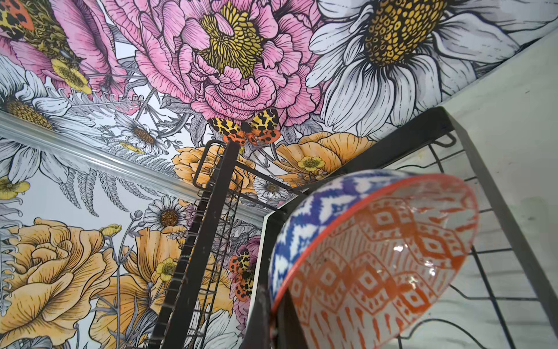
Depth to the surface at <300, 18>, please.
Its depth is about 9.9 inches.
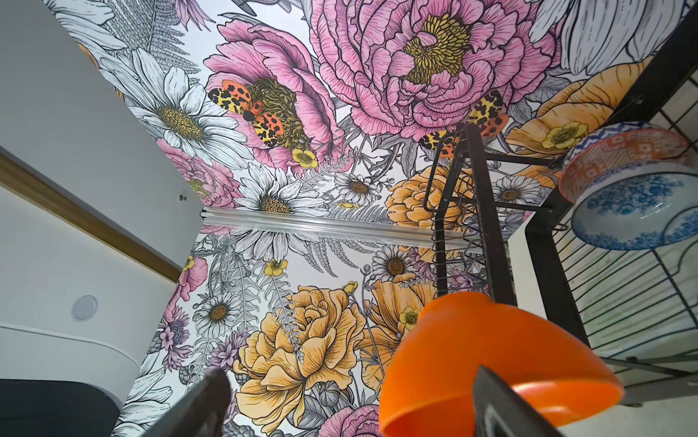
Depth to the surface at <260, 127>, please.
Its depth is about 23.0 inches.
